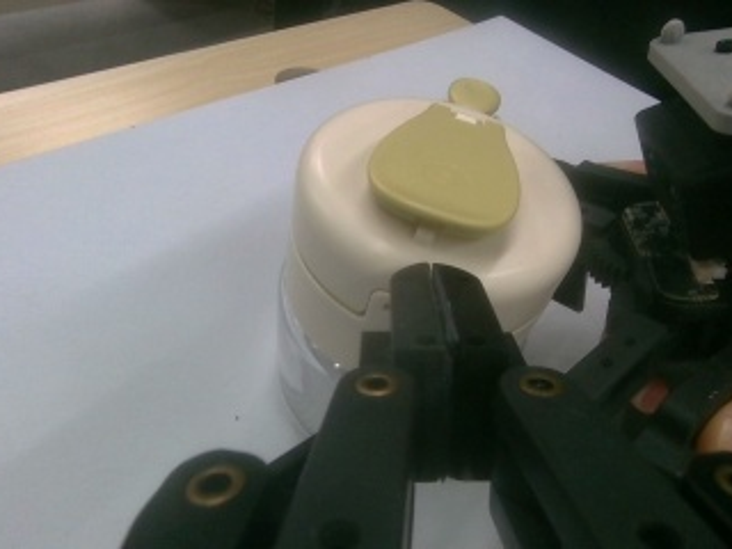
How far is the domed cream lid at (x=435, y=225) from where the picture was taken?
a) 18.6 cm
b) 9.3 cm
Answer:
b
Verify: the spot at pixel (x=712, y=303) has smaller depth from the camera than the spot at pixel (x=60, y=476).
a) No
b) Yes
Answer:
b
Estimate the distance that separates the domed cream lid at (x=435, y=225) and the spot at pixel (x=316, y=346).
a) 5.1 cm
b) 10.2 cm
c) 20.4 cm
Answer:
a
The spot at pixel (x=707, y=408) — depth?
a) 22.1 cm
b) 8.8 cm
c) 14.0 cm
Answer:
b
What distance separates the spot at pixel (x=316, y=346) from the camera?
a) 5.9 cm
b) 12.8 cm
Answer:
b
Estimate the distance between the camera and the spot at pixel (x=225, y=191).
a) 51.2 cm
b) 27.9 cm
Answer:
b
